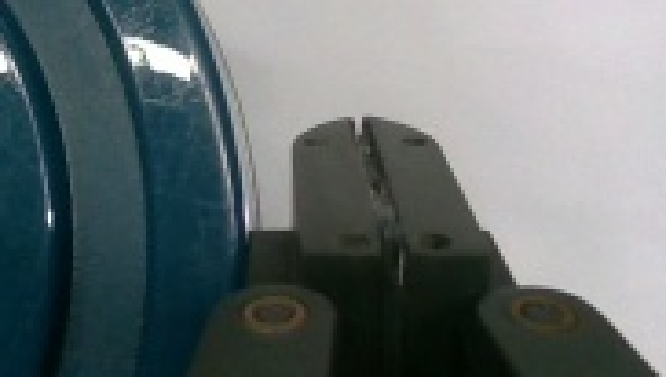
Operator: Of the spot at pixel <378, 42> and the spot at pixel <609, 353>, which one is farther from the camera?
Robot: spot at pixel <378, 42>
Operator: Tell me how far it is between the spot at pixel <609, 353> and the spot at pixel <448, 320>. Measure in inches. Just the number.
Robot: 0.7
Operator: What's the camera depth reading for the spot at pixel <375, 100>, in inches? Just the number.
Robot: 6.6
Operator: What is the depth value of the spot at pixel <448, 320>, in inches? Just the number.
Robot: 3.2
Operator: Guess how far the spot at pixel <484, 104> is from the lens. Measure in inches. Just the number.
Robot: 6.6
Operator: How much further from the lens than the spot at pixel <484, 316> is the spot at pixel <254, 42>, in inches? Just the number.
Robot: 3.6
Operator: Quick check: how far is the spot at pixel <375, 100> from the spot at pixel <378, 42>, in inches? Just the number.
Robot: 0.5
